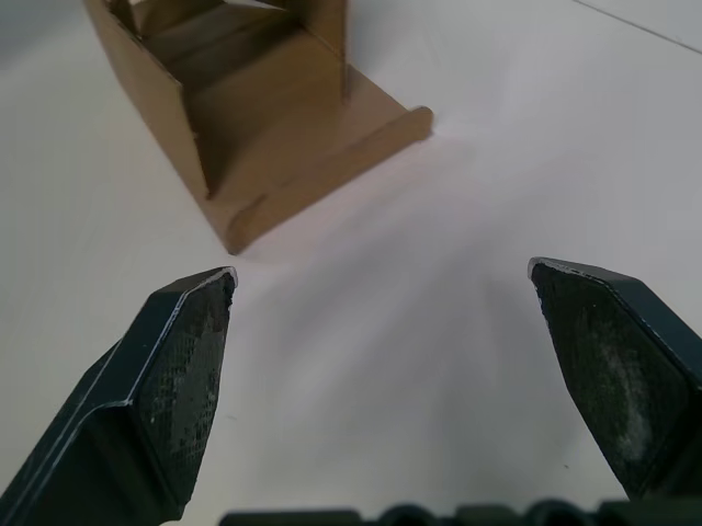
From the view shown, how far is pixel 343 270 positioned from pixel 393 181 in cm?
4.5

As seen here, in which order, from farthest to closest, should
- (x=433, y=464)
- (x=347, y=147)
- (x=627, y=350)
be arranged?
(x=347, y=147)
(x=433, y=464)
(x=627, y=350)

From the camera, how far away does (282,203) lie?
157mm

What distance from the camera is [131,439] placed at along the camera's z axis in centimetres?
5.9

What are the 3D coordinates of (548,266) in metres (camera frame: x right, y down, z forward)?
(0.045, 0.002, 0.097)

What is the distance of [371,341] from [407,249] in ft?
0.123

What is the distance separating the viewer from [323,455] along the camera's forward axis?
0.120 metres

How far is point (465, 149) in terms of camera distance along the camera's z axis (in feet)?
0.584

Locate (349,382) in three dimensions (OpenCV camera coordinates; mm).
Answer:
(-1, 38, 131)

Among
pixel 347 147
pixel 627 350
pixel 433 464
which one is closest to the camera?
pixel 627 350

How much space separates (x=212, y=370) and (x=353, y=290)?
68 millimetres

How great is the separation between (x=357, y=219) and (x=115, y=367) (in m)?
0.112

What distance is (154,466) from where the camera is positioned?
62 millimetres

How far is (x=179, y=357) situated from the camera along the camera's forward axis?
0.070 metres

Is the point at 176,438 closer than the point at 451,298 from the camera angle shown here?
Yes

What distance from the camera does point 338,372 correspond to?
132mm

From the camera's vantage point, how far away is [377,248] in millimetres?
156

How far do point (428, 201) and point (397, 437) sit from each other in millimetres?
88

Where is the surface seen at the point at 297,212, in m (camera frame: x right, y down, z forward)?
(-0.020, -0.018, 0.163)

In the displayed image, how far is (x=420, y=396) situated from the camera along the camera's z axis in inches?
5.05

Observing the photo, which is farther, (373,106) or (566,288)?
(373,106)

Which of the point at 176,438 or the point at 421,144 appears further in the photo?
the point at 421,144

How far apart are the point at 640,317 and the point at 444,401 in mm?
71
